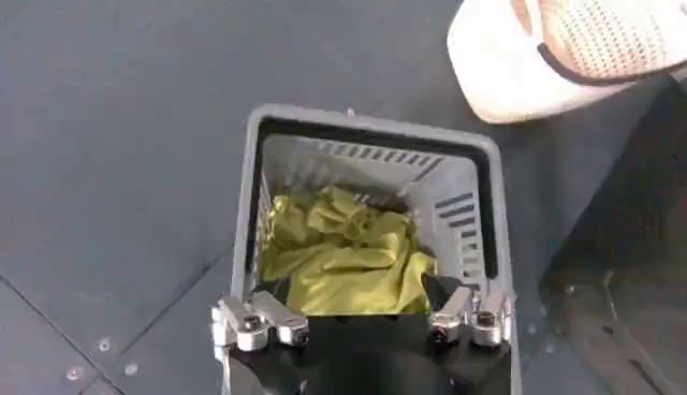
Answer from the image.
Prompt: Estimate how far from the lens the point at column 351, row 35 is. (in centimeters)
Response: 75.6

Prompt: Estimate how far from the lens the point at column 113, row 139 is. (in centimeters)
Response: 57.8

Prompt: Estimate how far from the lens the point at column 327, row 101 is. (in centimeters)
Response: 69.8

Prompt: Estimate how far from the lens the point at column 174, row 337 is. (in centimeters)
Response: 52.2

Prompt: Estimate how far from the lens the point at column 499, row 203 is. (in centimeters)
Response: 44.4

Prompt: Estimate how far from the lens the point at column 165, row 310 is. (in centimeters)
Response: 53.0

